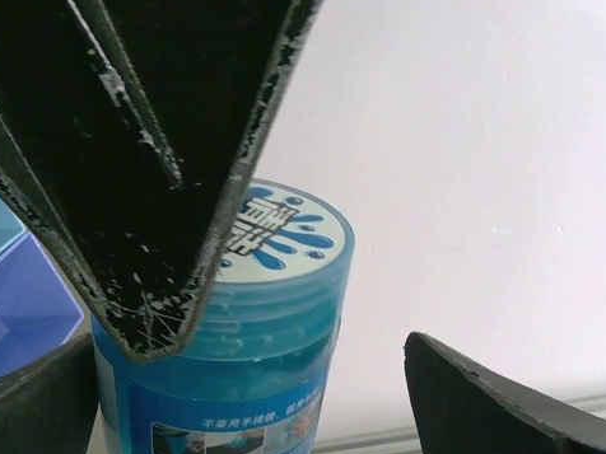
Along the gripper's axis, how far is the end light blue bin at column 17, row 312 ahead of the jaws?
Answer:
13.9 cm more.
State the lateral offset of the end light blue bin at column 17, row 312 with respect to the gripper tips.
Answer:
18.2 cm left, approximately.
